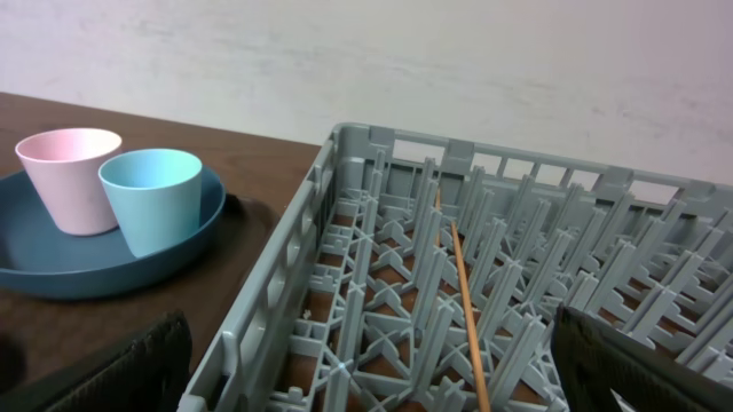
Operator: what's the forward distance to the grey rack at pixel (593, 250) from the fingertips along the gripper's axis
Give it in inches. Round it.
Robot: 12 in
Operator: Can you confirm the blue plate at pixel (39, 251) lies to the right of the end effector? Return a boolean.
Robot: False
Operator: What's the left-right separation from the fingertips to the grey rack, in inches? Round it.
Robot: 10 in right
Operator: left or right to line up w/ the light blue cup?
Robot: Left
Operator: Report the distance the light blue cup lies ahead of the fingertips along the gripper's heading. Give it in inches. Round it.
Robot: 10 in
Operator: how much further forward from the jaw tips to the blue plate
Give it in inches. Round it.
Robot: 8 in
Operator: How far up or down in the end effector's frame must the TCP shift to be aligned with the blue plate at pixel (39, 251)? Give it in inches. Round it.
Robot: 4 in down
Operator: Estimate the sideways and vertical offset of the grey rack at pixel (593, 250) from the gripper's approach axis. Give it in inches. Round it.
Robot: 10 in right, 6 in down
